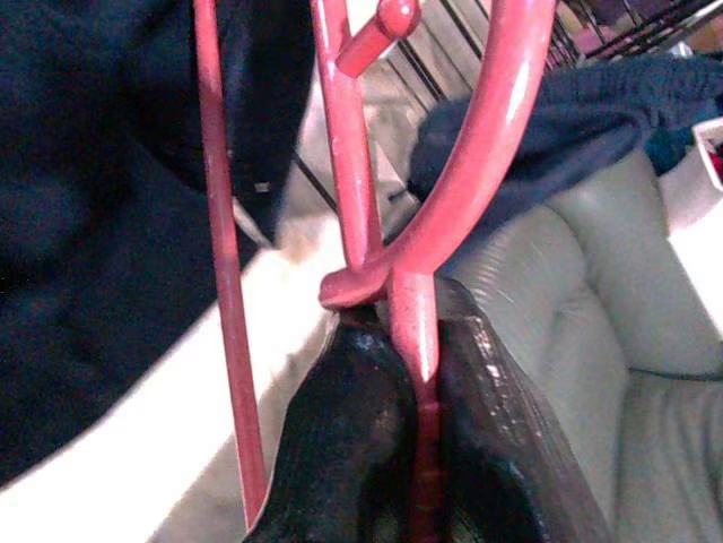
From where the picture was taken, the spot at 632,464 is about 804 mm away.
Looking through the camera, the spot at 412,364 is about 66 mm away.
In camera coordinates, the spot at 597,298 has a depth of 898 mm.
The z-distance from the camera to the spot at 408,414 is 62 mm.
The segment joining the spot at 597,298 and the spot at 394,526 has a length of 959 mm.
